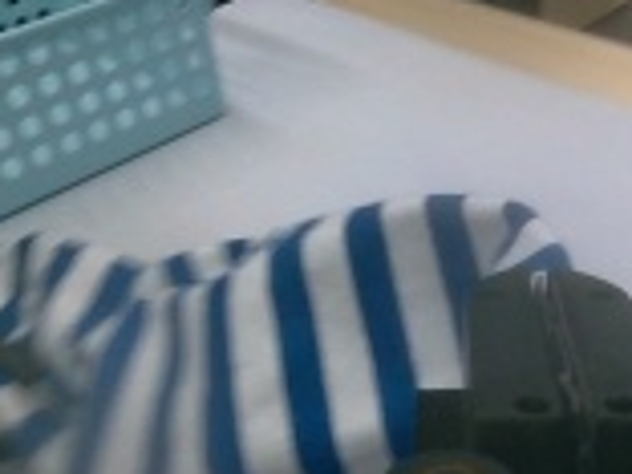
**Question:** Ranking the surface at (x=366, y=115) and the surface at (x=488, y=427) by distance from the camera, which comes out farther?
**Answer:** The surface at (x=366, y=115).

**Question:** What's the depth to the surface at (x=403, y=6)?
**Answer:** 0.652 meters.

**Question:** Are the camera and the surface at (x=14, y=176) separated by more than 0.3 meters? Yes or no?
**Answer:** Yes.

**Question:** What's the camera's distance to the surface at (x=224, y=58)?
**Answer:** 0.564 meters.

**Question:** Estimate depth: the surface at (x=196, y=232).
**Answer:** 0.408 meters.

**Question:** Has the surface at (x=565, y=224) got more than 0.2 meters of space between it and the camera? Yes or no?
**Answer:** Yes.

